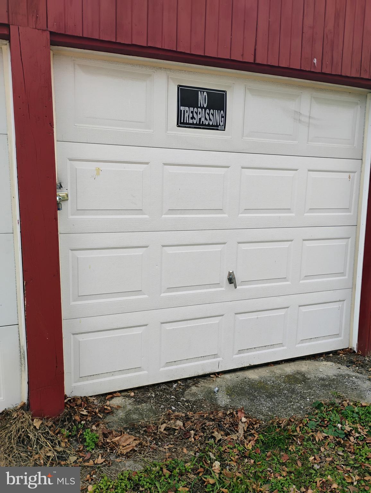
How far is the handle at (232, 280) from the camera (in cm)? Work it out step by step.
Opposite edges: (232, 270), (235, 289)
Real size ~ 13.4 cm
Size in pixels = sqrt((235 - 232)**2 + (289 - 270)**2) = 19 px
Focal length ~ 400 px
Distance from the camera = focal length * real size / size in pixels = 400 * 13.4 / 19 = 282.1 cm
